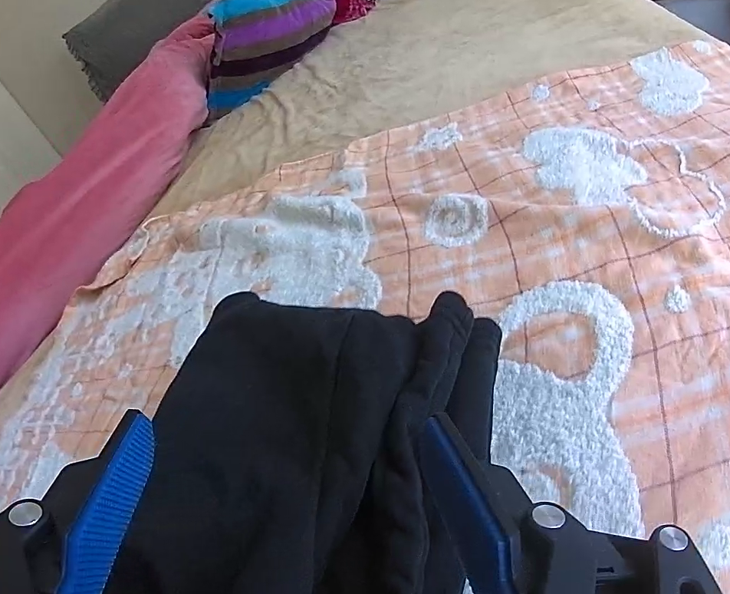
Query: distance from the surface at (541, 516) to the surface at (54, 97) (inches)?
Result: As the crow flies, the surface at (541, 516) to the surface at (54, 97) is 120.4 inches.
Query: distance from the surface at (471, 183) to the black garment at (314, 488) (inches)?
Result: As the crow flies, the surface at (471, 183) to the black garment at (314, 488) is 12.3 inches.
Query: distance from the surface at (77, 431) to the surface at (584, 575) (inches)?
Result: As the crow flies, the surface at (77, 431) to the surface at (584, 575) is 19.0 inches.
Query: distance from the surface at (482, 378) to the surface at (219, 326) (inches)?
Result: As the crow flies, the surface at (482, 378) to the surface at (219, 326) is 7.1 inches.
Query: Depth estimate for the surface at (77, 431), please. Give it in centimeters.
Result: From the lens, the surface at (77, 431) is about 40.2 centimeters away.
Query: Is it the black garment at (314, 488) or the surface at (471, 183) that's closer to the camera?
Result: Of the black garment at (314, 488) and the surface at (471, 183), the lower depth value goes to the black garment at (314, 488).
